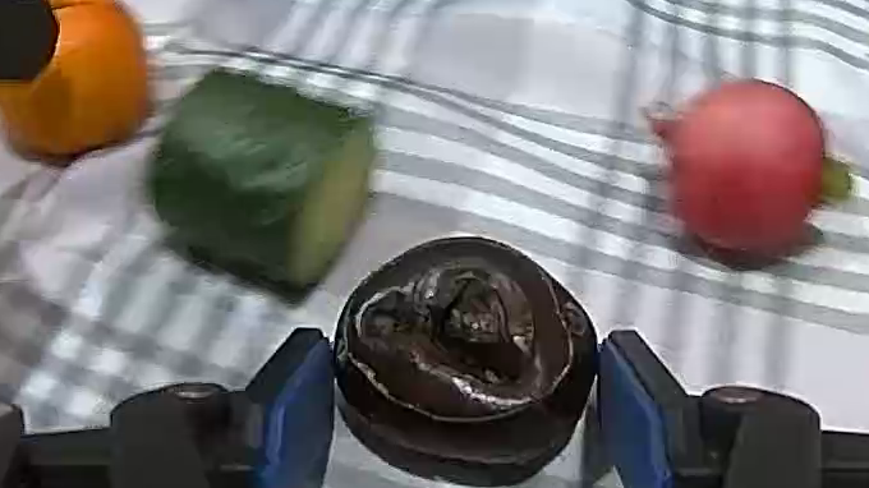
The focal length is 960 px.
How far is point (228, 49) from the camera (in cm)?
24.5
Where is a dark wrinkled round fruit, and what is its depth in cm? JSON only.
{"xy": [467, 360], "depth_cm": 13.1}
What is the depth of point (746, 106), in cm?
18.8
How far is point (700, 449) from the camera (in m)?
0.094
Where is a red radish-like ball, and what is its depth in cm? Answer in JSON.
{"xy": [745, 165], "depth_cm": 18.2}
